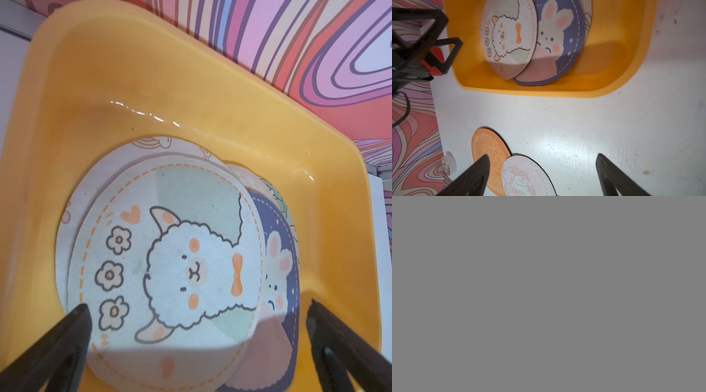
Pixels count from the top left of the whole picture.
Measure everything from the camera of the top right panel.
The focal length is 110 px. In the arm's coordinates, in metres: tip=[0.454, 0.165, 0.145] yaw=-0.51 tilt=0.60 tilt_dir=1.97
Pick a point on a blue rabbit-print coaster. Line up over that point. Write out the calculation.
Blue rabbit-print coaster: at (558, 39)
Going straight down, the gripper lands at: (578, 119)
Gap right in the picture ≈ -0.038 m
Gap up in the picture ≈ 0.138 m
Picture right, in the arm's axes = (cos(yaw), sin(yaw)) = (cos(-0.51), sin(-0.51)) = (0.873, -0.488)
Picture up, in the arm's axes = (-sin(yaw), cos(yaw)) = (0.488, 0.873)
Move = gap right · picture right + gap up · picture up = -0.038 · (0.873, -0.488) + 0.138 · (0.488, 0.873) = (0.034, 0.139) m
Target = tip + move = (0.454, 0.165) + (0.034, 0.139) = (0.488, 0.304) m
Distance to move = √(0.034² + 0.139²) = 0.143 m
Already lined up (within 0.02 m)? 0.143 ≥ 0.02, so no
